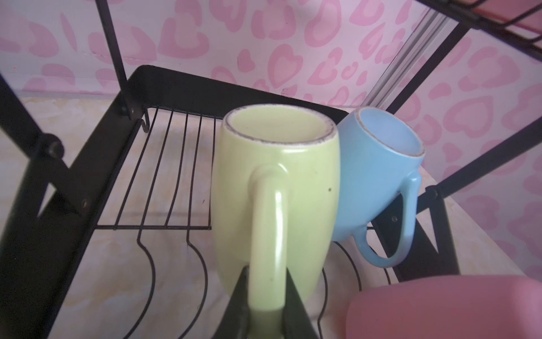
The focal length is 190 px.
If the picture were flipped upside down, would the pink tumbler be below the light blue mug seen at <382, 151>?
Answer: No.
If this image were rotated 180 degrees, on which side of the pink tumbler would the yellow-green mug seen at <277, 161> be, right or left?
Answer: Right.
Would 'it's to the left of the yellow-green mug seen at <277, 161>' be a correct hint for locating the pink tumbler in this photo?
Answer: No.
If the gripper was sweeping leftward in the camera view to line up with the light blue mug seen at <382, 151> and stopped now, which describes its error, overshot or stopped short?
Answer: Overshot.
